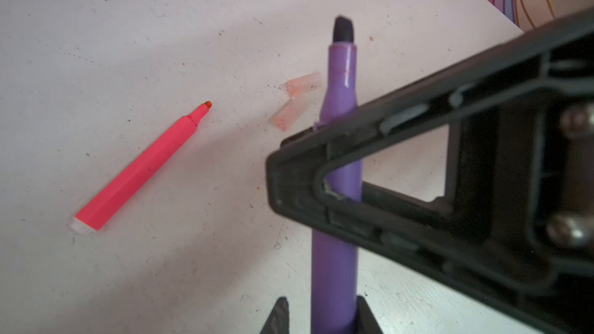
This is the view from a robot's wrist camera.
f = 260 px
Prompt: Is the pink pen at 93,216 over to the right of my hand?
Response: no

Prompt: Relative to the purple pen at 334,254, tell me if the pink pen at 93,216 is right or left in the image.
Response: left

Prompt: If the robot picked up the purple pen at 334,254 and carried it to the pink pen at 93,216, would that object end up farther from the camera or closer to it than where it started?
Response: farther

